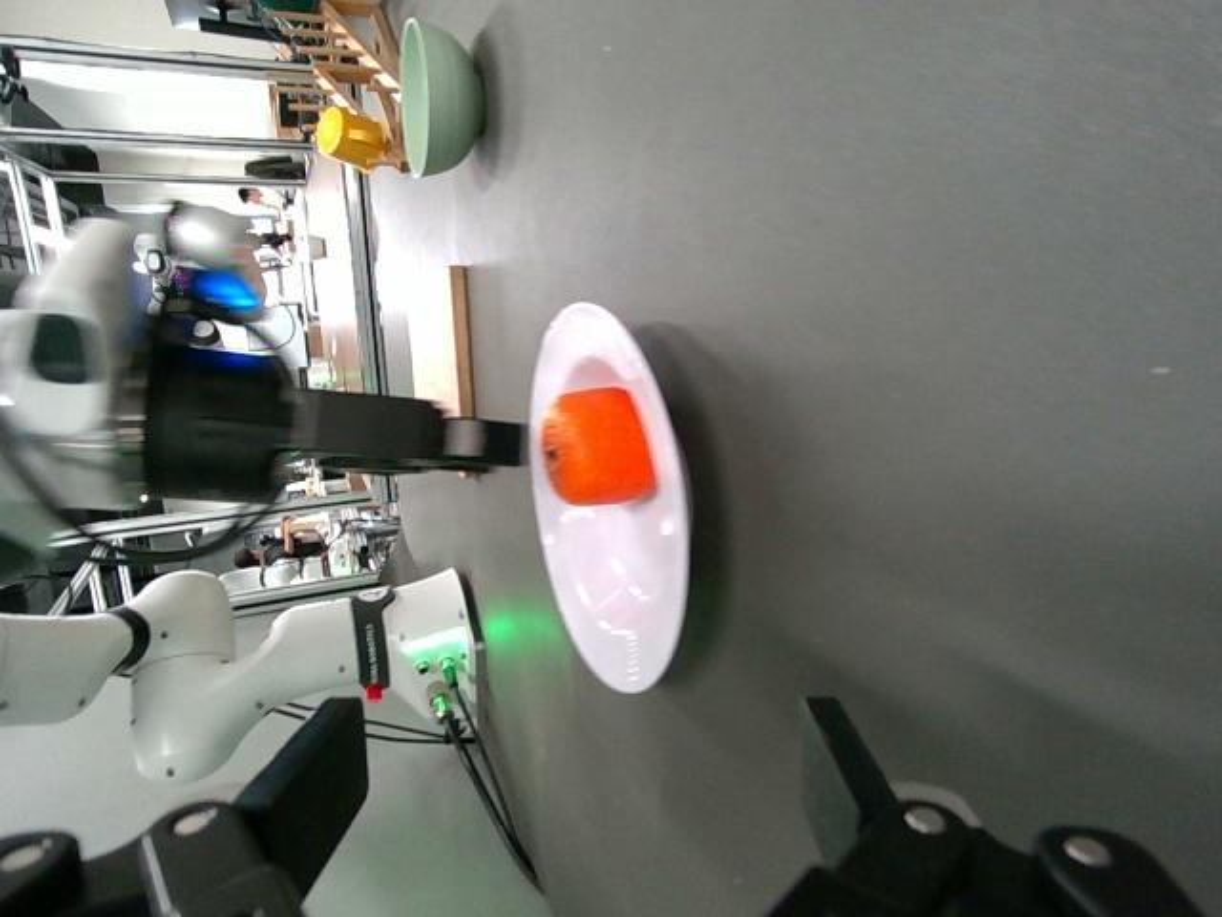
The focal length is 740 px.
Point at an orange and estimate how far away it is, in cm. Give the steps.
Pixel: (600, 446)
Opposite edges: (586, 390), (606, 503)
Size in the image = sqrt((606 - 586)^2 + (503 - 390)^2) = 115 px
Real size: about 6.0 cm
Distance = focal length * real size / size in the image = 740 * 6.0 / 115 = 38.6 cm
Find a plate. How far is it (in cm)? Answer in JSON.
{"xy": [621, 574], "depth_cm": 44.1}
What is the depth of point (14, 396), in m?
0.34
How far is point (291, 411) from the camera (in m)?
0.38
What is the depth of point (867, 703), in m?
0.28
